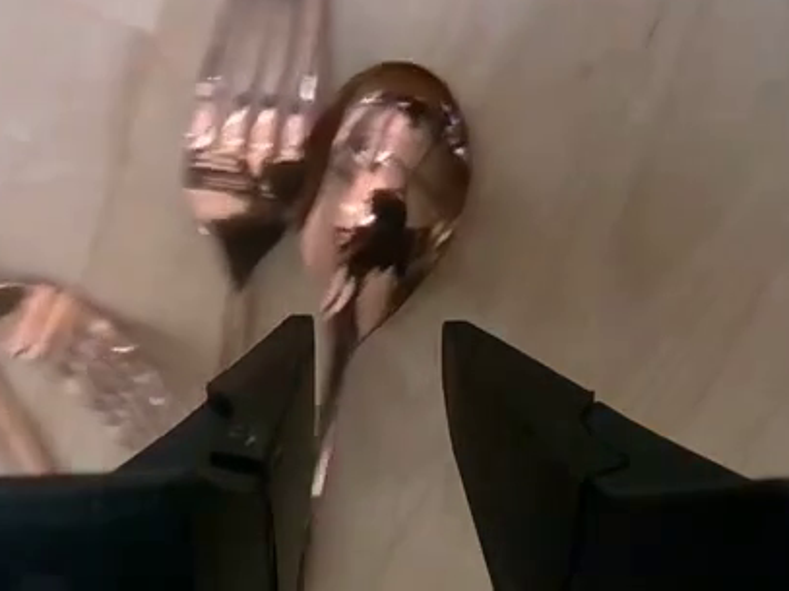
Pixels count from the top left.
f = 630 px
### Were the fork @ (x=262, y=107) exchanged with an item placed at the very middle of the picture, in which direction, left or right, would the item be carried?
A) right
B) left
B

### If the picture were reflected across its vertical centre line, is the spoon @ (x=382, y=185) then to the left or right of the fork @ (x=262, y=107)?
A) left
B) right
A

